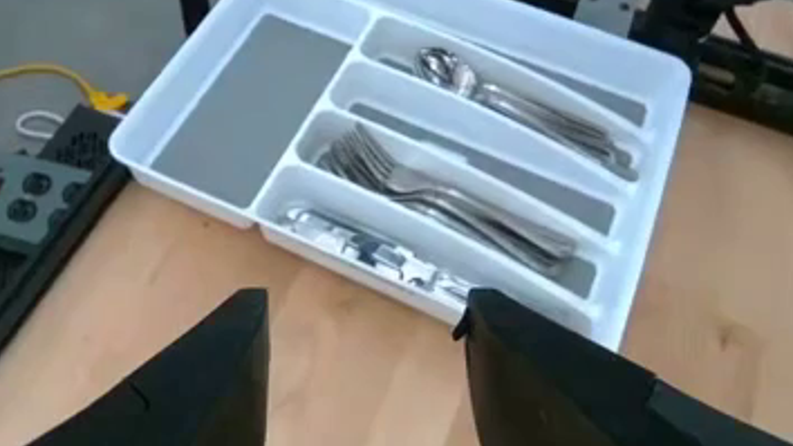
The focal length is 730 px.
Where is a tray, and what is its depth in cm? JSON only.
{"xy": [417, 144], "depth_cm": 56.0}
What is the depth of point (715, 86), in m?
0.644
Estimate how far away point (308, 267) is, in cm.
54.9
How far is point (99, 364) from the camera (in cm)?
50.2
